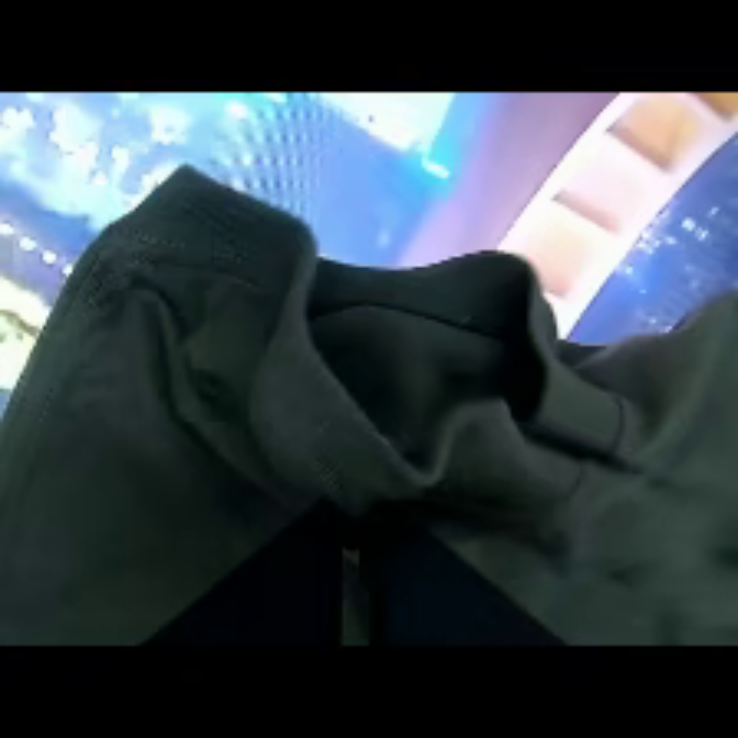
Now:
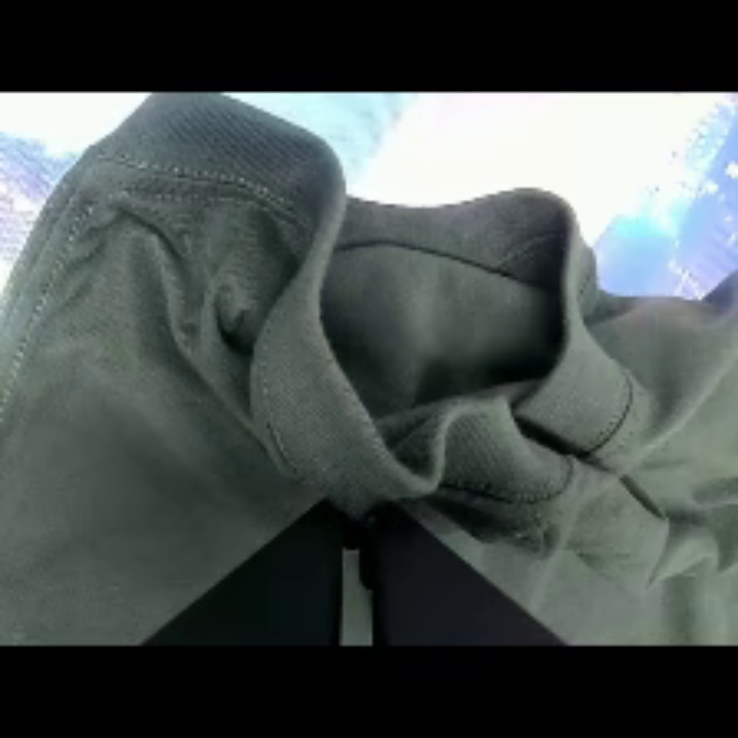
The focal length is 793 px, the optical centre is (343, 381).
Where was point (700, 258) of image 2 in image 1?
[656, 306]
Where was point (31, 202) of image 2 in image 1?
[58, 269]
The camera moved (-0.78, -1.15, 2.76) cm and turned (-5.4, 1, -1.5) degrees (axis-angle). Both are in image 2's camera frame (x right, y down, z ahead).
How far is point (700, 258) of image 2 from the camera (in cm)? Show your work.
Match in image 1: (656, 306)
Lens distortion: small
Without the rotation = (656, 306) rotated by (5.4, -1, 1.5) degrees = (647, 239)
Parallax in x = 647 - 700 = -53 px
Pixels from centre = 647 - 343 = 304 px
Depth = (focal length · move right - pixels from centre · move ahead) / parallax = (793 · (-0.78) - 304 · 2.76) / (-53) = (-618.54 - 839.04) / (-53) = -1457.58 / (-53) = 27.5 cm
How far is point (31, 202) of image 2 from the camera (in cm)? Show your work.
Match in image 1: (58, 269)
Lens distortion: small
Without the rotation = (58, 269) rotated by (5.4, -1, 1.5) degrees = (41, 183)
Parallax in y = 183 - 202 = -19 px
Pixels from centre = 183 - 381 = -198 px
Depth = (focal length · move down - pixels from centre · move ahead) / parallax = (793 · (-1.15) - (-198) · 2.76) / (-19) = (-911.95 - (-546.48)) / (-19) = -365.47 / (-19) = 19.2 cm
